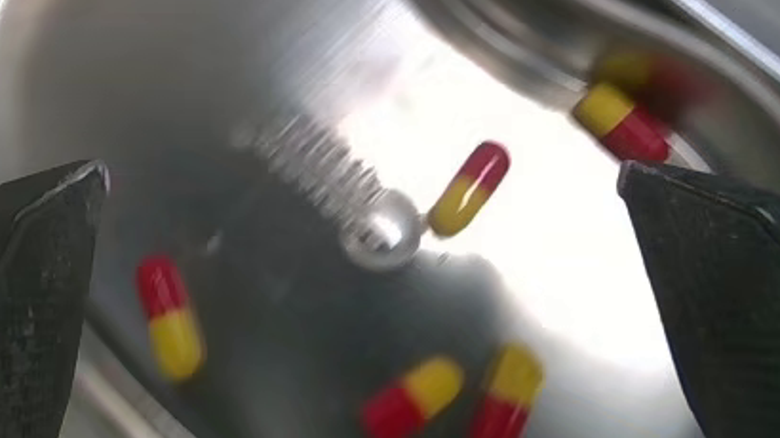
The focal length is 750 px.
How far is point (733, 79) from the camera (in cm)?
13.2
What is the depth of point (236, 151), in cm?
15.6
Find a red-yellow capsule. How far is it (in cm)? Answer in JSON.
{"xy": [177, 343], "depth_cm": 13.8}
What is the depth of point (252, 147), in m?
0.157
